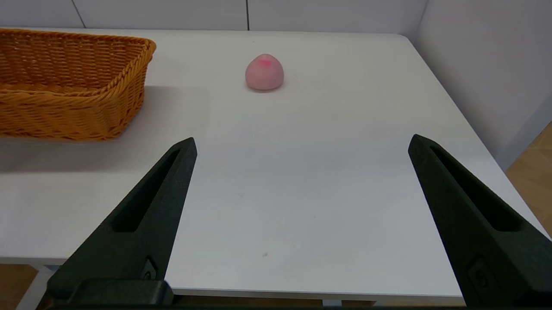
Query: So how far away from us is the peach near [265, 72] in this picture?
Result: 45.2 centimetres
Query: So how far away from us is the basket near [68, 82] in this picture?
Result: 46.9 centimetres
Query: So how far away from us is point [516, 67] in this picture?
Result: 36.8 centimetres
Query: So how far away from us is point [359, 77] in this picture?
Result: 50.8 centimetres
